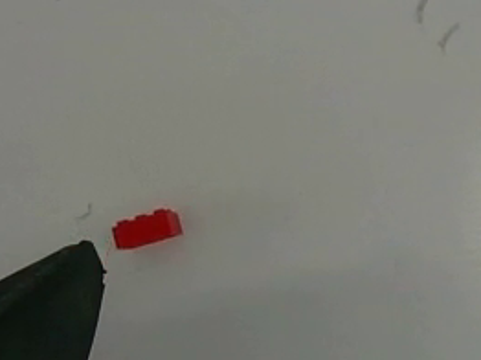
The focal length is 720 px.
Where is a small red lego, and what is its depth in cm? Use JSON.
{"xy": [138, 232], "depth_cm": 29.0}
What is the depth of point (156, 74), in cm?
30.9
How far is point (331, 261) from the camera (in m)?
0.295
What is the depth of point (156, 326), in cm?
30.0
